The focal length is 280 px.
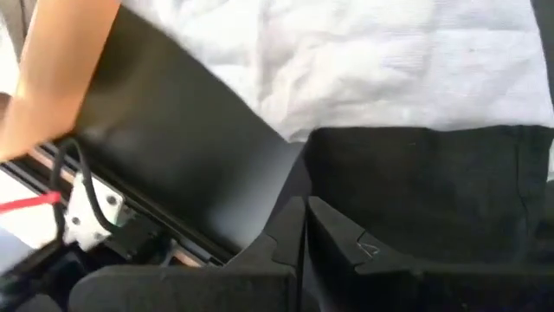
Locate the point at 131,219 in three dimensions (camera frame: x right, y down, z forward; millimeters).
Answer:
(-130, 54, 245)

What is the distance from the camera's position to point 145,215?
0.264 metres

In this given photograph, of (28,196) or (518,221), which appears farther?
(28,196)

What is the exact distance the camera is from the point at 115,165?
27.5 cm

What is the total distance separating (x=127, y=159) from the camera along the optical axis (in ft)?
0.885

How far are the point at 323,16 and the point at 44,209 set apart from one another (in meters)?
0.327

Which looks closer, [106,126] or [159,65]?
[159,65]

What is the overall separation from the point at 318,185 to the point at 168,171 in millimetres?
142

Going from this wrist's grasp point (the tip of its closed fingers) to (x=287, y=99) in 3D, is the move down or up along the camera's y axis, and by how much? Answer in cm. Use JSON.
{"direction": "up", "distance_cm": 6.2}

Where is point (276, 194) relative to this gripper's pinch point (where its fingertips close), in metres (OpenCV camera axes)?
(-0.013, 0.012, 0.135)

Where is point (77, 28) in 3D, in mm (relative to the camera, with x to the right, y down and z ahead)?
(-152, -98, 209)

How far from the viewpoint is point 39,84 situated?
21.5cm

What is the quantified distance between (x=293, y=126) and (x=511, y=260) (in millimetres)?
198

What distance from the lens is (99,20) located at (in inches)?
8.56

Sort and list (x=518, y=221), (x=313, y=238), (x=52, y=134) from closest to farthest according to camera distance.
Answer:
(x=313, y=238) → (x=518, y=221) → (x=52, y=134)

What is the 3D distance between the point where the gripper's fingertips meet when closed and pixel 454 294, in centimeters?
7.5

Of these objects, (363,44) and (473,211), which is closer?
(363,44)

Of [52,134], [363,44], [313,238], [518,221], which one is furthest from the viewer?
[52,134]

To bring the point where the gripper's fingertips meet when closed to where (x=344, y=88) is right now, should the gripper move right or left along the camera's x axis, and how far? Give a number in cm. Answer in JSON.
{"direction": "right", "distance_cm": 3.5}

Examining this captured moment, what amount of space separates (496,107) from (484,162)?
0.039 metres

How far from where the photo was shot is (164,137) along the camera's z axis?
252mm

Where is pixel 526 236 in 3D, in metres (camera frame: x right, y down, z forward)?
(0.185, 0.058, 0.207)

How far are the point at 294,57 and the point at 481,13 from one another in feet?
0.369

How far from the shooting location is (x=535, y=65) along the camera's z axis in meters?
0.166

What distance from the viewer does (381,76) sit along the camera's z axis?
7.41 inches

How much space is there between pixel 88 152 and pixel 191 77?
0.470 ft

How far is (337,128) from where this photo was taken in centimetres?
21.1
